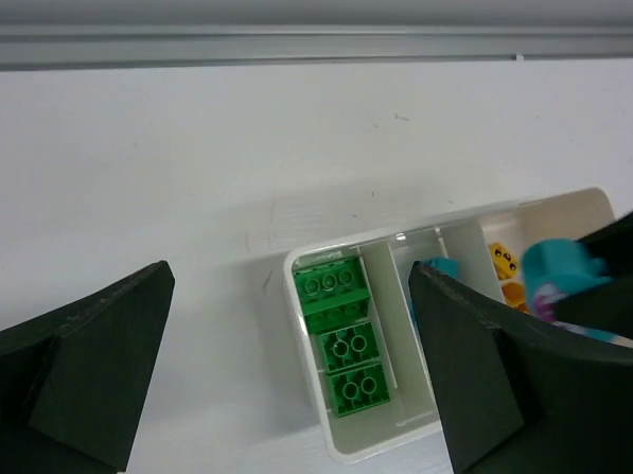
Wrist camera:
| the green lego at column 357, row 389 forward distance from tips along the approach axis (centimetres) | 3 |
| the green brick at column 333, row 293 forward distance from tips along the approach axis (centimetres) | 10 |
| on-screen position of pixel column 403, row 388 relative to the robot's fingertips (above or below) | below |
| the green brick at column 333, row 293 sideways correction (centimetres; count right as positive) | +3 |
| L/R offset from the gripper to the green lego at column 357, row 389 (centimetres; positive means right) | +5 |
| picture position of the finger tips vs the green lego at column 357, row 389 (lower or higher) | higher |
